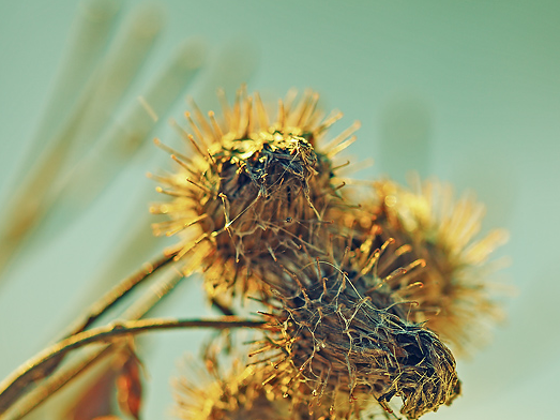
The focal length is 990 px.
Query: Estimate the burdock seed head @ (248,189)'s real width, not how big it looks in the image. Give it in inches. Roughly is fine. Format: JSON
Result: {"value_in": 1}
Query: What's the distance to the burdock seed head @ (248,189) from the camera position, in inches? Roughly is fine. Format: JSON
Result: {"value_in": 5}
